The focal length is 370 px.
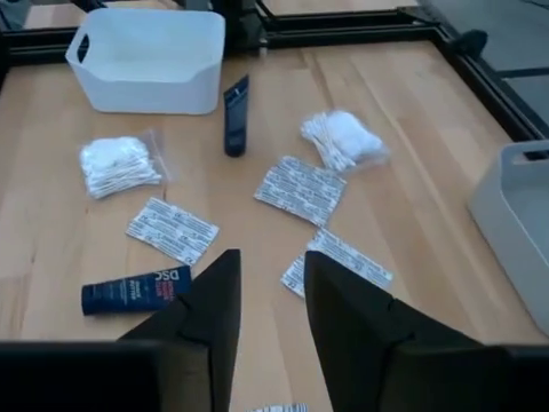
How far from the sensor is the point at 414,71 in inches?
24.64

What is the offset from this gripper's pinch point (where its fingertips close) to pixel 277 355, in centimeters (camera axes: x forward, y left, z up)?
(22.8, -0.1, -11.7)

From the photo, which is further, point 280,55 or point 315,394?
point 280,55

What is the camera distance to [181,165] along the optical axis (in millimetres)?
460

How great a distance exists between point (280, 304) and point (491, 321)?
0.676 ft

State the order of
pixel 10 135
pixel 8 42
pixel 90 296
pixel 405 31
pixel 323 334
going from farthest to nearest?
pixel 405 31
pixel 8 42
pixel 10 135
pixel 90 296
pixel 323 334

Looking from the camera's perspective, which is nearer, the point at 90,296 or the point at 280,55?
the point at 90,296

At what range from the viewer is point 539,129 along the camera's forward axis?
0.543m

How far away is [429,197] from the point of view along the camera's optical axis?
0.468 m

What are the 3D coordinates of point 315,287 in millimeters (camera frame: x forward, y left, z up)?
(95, -10, -21)

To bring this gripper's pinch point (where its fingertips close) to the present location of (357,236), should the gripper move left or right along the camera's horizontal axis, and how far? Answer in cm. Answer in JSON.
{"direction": "right", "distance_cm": 9.0}

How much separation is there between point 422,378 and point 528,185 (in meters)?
0.515

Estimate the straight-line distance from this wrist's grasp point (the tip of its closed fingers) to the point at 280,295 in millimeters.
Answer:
272

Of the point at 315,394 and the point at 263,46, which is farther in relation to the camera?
the point at 263,46

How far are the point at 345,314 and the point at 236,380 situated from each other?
11.05 inches

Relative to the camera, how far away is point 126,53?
1.801ft

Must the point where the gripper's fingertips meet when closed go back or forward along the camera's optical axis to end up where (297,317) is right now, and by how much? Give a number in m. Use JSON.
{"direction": "forward", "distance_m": 0.252}

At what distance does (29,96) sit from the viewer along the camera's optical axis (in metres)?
0.509

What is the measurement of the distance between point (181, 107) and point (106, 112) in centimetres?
10.8

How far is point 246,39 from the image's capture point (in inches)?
23.56

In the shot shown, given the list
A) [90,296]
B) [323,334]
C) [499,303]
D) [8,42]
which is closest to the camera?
[323,334]

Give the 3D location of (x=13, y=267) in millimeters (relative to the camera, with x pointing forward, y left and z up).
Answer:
(357, 268, -63)

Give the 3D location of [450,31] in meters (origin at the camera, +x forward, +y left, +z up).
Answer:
(0.674, -0.304, 0.304)

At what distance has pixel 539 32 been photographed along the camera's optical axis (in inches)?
101.50

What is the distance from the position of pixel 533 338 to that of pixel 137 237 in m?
0.405

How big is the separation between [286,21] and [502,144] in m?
0.390

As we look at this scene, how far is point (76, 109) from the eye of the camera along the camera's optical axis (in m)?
0.502
